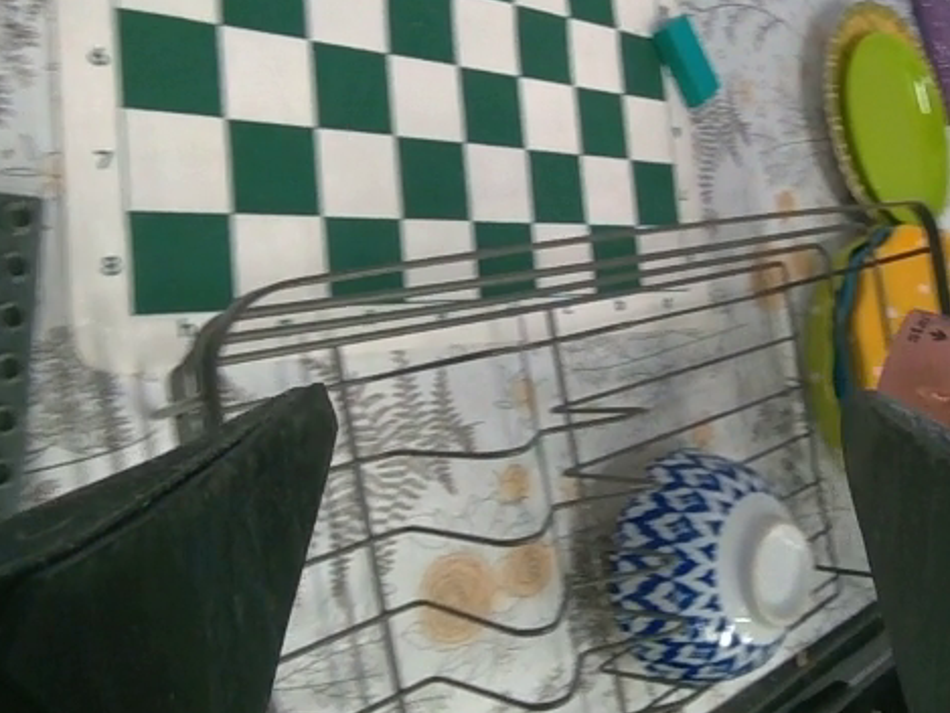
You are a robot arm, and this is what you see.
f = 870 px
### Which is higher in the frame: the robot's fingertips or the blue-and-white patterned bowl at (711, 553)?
The robot's fingertips are higher in the frame.

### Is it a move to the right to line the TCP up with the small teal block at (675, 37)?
yes

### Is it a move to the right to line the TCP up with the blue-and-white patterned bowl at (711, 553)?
yes

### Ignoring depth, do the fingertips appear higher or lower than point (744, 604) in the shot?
The fingertips are higher in the shot.

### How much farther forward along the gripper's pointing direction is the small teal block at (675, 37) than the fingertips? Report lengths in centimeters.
35.6 cm.

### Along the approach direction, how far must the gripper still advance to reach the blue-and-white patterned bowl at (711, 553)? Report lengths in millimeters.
About 82 mm, forward only.

